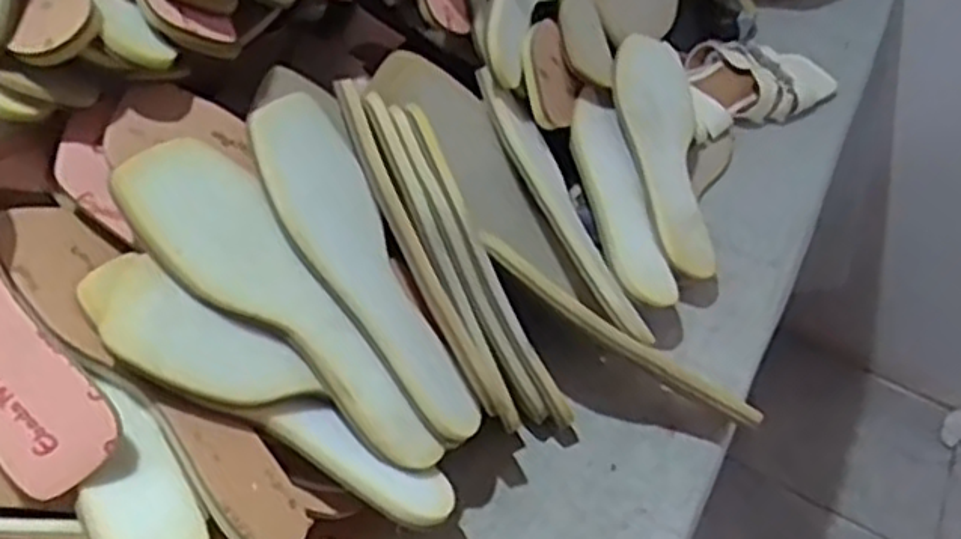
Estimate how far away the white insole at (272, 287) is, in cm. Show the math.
Endpoints: (139, 152), (442, 455)
True size ≈ 24.9 cm
Size in the image = √((442 − 139)² + (455 − 152)²) = 429 px
Focal length ≈ 900 px
Distance from the camera = focal length × true size / size in the image = 900 × 24.9 / 429 = 52.2 cm
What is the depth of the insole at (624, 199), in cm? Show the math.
Endpoints: (583, 92), (657, 306)
True size ≈ 18.1 cm
Size in the image = √((657 − 583)² + (306 − 92)²) = 226 px
Distance from the camera = focal length × true size / size in the image = 900 × 18.1 / 226 = 72.1 cm
